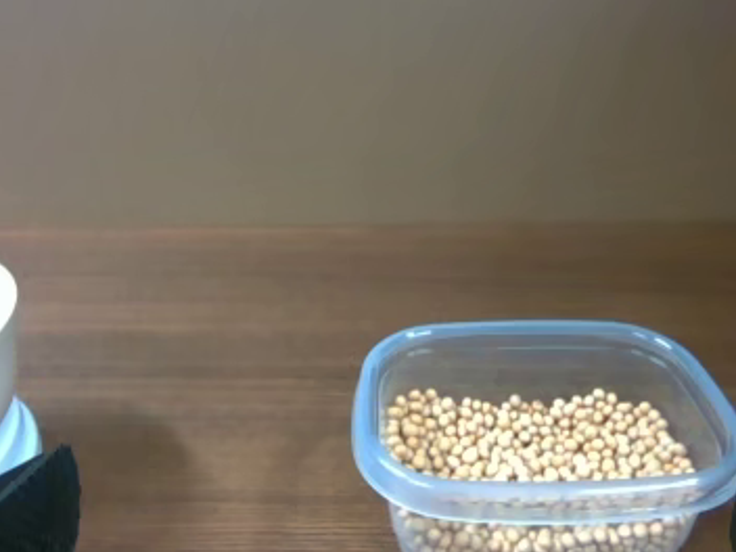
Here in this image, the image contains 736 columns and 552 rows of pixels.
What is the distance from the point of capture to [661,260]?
56.2 cm

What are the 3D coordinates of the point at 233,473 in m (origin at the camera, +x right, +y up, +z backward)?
(-0.069, -0.102, -0.362)

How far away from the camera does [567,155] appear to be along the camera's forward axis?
0.603 m

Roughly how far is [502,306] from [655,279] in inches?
5.34

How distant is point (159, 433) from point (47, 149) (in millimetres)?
338

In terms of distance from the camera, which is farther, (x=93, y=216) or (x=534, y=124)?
(x=93, y=216)

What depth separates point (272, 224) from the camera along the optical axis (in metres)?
0.637

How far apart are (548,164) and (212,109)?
0.994ft

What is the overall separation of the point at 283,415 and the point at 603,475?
0.597ft

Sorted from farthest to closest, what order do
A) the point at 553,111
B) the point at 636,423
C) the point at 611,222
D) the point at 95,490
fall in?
1. the point at 611,222
2. the point at 553,111
3. the point at 95,490
4. the point at 636,423

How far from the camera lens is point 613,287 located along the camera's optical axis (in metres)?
0.524

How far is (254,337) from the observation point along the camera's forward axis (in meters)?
0.473

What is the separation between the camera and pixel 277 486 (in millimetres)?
352

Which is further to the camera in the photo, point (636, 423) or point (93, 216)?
point (93, 216)

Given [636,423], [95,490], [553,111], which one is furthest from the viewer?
[553,111]

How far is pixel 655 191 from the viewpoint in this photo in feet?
2.029

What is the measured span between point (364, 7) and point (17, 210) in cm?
36.6

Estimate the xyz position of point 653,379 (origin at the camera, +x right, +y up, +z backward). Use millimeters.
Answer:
(141, -51, -330)

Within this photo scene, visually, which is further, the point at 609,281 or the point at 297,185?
the point at 297,185

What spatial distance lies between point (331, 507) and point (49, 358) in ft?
0.758

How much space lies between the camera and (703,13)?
0.541 m

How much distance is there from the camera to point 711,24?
54.5 centimetres

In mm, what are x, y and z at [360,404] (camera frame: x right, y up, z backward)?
(-3, -55, -294)
